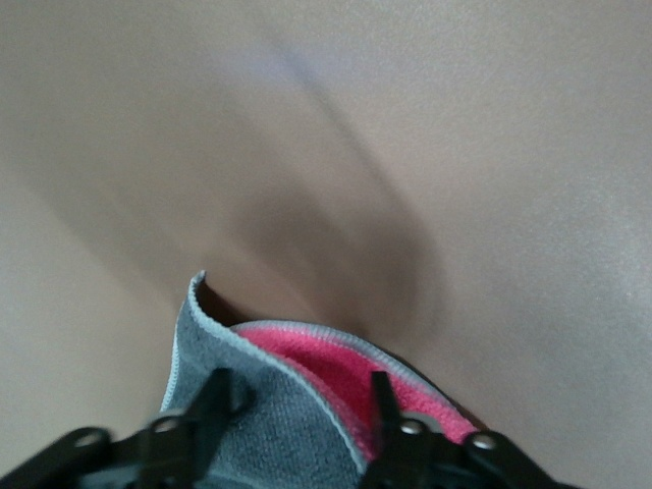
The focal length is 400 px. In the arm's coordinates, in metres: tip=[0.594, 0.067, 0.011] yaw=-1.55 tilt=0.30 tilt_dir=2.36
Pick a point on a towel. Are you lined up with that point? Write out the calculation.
Towel: at (302, 437)
Where the gripper would land: (302, 389)
Error right in the picture ≈ 0.006 m
Error up in the picture ≈ -0.002 m
Picture right, in the arm's axes = (cos(yaw), sin(yaw)) = (cos(-1.55), sin(-1.55)) = (0.021, -1.000)
Picture up, in the arm's axes = (-sin(yaw), cos(yaw)) = (1.000, 0.021)
Move = error right × picture right + error up × picture up = 0.006 × (0.021, -1.000) + (-0.002) × (1.000, 0.021) = (-0.002, -0.006) m
Goal = tip + move = (0.594, 0.067) + (-0.002, -0.006) = (0.592, 0.061) m
Length of the move = √((-0.002)² + (-0.006)²) = 0.006 m
Lined up (within 0.02 m)? 0.006 < 0.02, so yes
